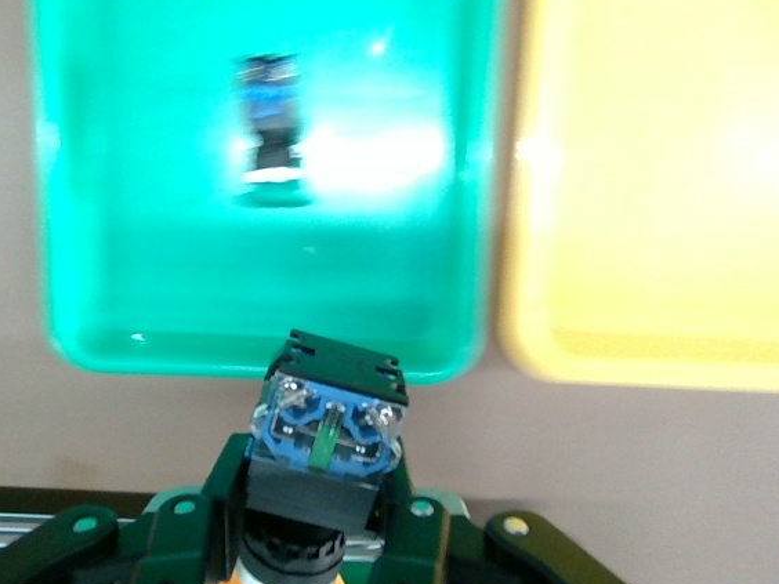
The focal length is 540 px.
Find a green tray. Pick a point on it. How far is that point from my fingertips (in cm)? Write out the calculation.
Where the fingertips would meet: at (319, 467), depth ≈ 16.4 cm
Green tray: at (183, 269), depth ≈ 33.0 cm
Forward = object depth - fingertip depth = 33.0 - 16.4 = 16.6 cm
Right of the fingertips ≈ -9.5 cm
Down from the fingertips ≈ -6.2 cm
Straight-line distance = √(forward² + right² + down²) = √(16.6² + (-9.5)² + (-6.2)²) = 20.1 cm
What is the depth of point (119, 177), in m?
0.32
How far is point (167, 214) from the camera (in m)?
0.33
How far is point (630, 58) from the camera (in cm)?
31.0
